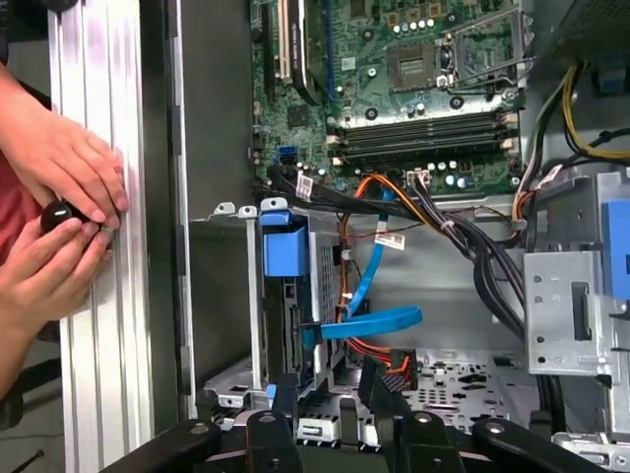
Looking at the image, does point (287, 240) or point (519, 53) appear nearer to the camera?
point (287, 240)

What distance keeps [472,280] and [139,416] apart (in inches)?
15.98

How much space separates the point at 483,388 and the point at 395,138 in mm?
217

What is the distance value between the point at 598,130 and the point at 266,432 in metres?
0.358

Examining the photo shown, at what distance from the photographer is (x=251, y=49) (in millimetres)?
401

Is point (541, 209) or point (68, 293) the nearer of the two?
point (541, 209)

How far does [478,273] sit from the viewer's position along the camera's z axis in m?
0.252

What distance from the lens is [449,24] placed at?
343 mm

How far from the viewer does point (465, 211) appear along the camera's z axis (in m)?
0.347

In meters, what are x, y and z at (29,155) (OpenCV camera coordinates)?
(-0.317, -0.096, 0.432)

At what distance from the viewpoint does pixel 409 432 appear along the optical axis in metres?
0.105

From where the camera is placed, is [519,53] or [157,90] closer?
[157,90]

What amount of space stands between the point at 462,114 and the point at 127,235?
1.279 ft

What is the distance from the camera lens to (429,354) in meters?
0.365

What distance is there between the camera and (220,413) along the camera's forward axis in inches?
9.66

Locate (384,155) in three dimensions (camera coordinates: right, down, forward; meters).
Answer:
(0.061, -0.073, 0.335)

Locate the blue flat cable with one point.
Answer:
(374,319)

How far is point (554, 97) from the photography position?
311 millimetres
